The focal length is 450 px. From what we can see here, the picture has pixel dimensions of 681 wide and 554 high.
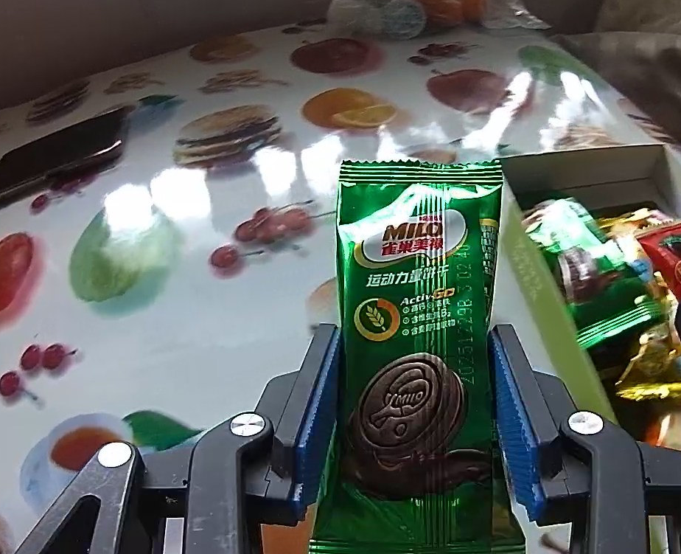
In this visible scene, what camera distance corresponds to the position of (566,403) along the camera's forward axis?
0.273 feet

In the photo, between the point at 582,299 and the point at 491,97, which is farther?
the point at 491,97

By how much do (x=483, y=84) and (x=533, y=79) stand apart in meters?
0.057

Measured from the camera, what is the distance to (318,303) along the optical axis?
0.836 ft

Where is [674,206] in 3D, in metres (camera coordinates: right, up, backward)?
(0.238, 0.045, -0.258)

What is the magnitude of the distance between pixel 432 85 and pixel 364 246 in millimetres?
312

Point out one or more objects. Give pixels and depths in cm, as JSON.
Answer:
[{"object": "green Milo wafer pack", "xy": [418, 319], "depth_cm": 12.0}, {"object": "desk", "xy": [156, 245], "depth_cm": 29.1}, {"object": "dark phone", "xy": [57, 160], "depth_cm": 35.1}]

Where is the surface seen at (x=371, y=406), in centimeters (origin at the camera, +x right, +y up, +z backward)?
(0.7, -3.3, -11.2)

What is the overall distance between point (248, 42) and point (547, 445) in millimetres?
520

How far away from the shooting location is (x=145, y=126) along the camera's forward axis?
0.381 m

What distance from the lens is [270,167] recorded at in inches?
12.97

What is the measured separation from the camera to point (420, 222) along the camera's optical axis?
13.2 cm

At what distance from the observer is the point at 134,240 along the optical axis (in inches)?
11.62

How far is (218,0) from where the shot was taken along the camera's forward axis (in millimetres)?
476

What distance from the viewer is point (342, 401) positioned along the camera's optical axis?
11.4 cm

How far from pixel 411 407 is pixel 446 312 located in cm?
2.7

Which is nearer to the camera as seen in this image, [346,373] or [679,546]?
[679,546]

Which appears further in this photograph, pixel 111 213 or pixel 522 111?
pixel 522 111
